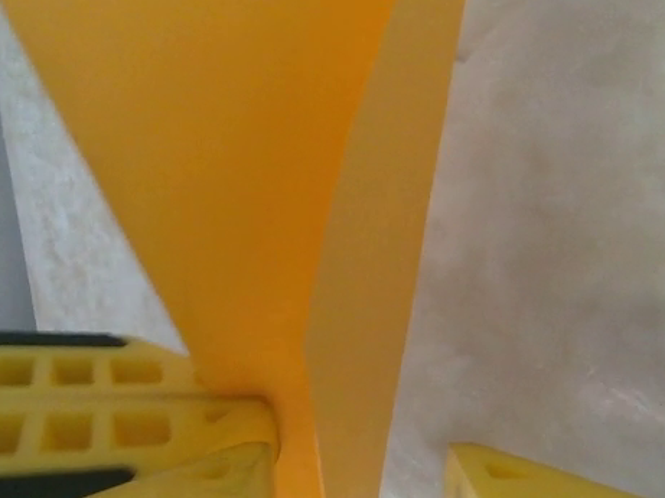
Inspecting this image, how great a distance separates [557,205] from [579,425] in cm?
4.9

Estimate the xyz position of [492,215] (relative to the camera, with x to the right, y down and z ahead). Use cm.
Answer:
(3.7, -0.8, 13.0)

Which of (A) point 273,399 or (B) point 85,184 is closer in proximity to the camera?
(A) point 273,399

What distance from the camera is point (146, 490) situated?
7.4 cm

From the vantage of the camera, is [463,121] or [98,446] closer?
[98,446]

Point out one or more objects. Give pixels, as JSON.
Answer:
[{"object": "folded orange paper", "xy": [211, 120]}]

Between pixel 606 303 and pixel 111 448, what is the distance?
0.10 meters

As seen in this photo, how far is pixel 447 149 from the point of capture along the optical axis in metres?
0.14

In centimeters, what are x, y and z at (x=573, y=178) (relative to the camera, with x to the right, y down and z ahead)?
(4.9, -1.4, 11.3)

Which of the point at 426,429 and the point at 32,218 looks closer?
the point at 426,429

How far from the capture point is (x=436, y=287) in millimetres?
148

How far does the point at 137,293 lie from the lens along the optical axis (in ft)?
1.08

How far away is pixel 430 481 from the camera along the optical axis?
0.16 metres

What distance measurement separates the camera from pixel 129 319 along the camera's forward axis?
0.35 m

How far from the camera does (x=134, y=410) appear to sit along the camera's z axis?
10.7 cm

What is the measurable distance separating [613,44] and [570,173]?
0.083 ft

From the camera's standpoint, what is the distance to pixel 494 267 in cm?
13.3
